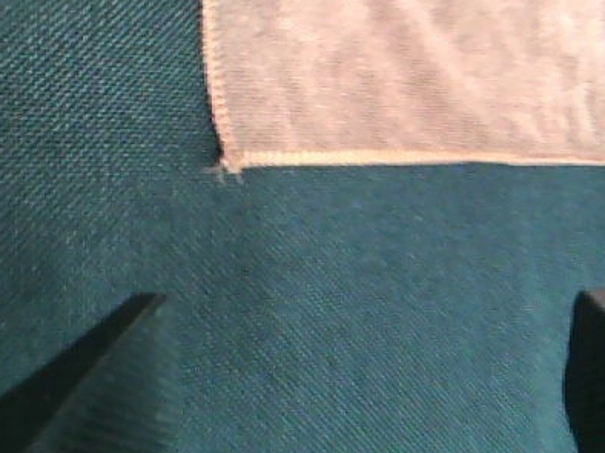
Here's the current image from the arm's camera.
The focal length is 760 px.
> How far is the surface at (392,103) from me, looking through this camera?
26.7 cm
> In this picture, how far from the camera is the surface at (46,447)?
8.1 cm
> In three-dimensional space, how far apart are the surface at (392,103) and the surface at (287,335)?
8.9 cm
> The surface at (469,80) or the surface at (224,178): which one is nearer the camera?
The surface at (224,178)
